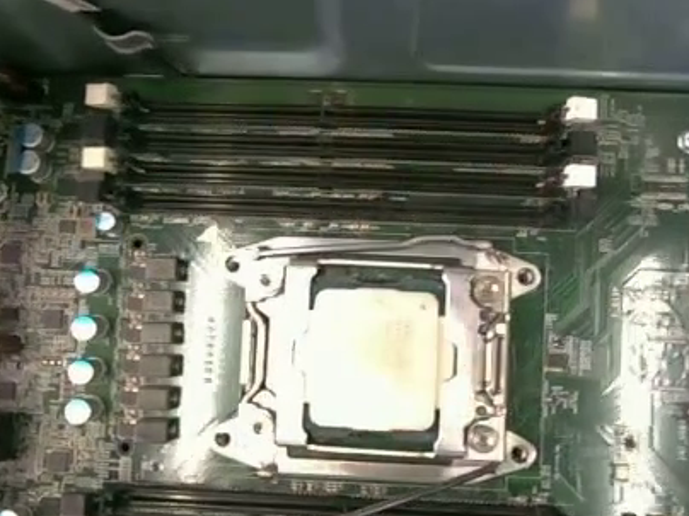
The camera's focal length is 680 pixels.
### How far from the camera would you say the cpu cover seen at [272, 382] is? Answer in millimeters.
211 millimeters.

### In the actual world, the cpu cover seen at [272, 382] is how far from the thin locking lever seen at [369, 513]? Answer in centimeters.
5.1 centimeters.

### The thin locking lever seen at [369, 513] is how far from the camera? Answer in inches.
8.1 inches.

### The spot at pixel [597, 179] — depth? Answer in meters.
0.219 meters.

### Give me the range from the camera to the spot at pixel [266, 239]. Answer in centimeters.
22.2 centimeters.

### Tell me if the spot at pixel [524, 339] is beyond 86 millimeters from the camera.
Yes.

